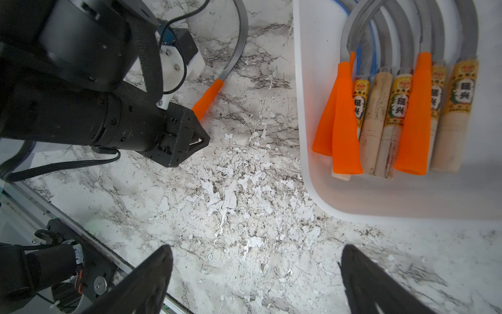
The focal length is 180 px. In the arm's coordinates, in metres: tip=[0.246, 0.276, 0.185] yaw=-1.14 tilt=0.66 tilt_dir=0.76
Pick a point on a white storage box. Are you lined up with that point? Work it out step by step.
White storage box: pixel (459, 198)
Where the gripper would land, going straight down: (281, 210)
Error right in the picture ~ 0.212 m
Error up in the picture ~ 0.023 m
Picture right, in the arm's axes = (cos(yaw), sin(yaw)) = (cos(-1.14), sin(-1.14)) = (0.418, -0.909)
Picture up, in the arm's axes = (-sin(yaw), cos(yaw)) = (0.909, 0.418)
Move = error right * picture right + error up * picture up = 0.212 * (0.418, -0.909) + 0.023 * (0.909, 0.418) = (0.110, -0.183) m
Goal = tip + move = (0.246, 0.276) + (0.110, -0.183) = (0.356, 0.093) m
Distance to move = sqrt(0.110**2 + (-0.183)**2) = 0.214 m
Lined up (within 0.02 m)? 0.214 >= 0.02, so no
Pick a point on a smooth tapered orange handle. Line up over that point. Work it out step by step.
Smooth tapered orange handle: pixel (415, 136)
Where the gripper would land, going straight down: (281, 210)
Error right in the picture ~ 0.159 m
Error up in the picture ~ 0.089 m
Picture right, in the arm's axes = (cos(yaw), sin(yaw)) = (cos(-1.14), sin(-1.14)) = (0.418, -0.909)
Picture up, in the arm's axes = (-sin(yaw), cos(yaw)) = (0.909, 0.418)
Move = error right * picture right + error up * picture up = 0.159 * (0.418, -0.909) + 0.089 * (0.909, 0.418) = (0.147, -0.107) m
Goal = tip + move = (0.246, 0.276) + (0.147, -0.107) = (0.393, 0.169) m
Distance to move = sqrt(0.147**2 + (-0.107)**2) = 0.182 m
Lined up before moving (within 0.02 m)? 0.182 >= 0.02, so no
